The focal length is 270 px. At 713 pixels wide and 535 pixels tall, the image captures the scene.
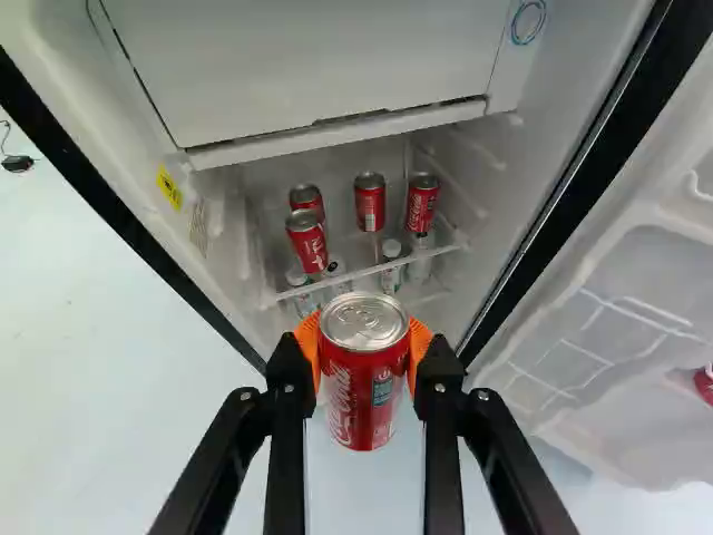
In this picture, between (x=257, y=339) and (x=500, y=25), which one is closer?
(x=500, y=25)

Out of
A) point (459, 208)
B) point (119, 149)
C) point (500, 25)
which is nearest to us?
point (119, 149)

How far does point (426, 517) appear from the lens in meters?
0.08

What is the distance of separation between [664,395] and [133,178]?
62.3 cm

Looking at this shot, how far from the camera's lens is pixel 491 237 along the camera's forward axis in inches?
17.64

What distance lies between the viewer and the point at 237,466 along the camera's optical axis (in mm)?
105

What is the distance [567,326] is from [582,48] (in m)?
0.31

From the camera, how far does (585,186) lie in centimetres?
29.5

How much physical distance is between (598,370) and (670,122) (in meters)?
0.31

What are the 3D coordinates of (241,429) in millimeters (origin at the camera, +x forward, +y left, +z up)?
(108, 52, -60)

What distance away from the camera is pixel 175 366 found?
2.527ft

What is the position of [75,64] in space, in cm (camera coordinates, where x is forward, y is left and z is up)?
(14.1, 16.8, 12.5)

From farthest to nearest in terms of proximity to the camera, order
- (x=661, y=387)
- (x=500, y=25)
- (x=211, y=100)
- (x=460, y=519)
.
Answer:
1. (x=661, y=387)
2. (x=500, y=25)
3. (x=211, y=100)
4. (x=460, y=519)

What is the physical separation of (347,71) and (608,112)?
253mm

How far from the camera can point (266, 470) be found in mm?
613

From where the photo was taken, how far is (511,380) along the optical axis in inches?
20.01

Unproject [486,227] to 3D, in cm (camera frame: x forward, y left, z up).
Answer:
(45.4, -20.1, 9.1)

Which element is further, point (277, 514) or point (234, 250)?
point (234, 250)

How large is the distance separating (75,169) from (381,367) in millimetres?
235

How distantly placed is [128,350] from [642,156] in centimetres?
118.1

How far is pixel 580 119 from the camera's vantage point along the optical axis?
0.879 ft

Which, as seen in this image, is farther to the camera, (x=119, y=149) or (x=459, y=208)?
(x=459, y=208)

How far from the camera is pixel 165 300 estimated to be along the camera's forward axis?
0.92m
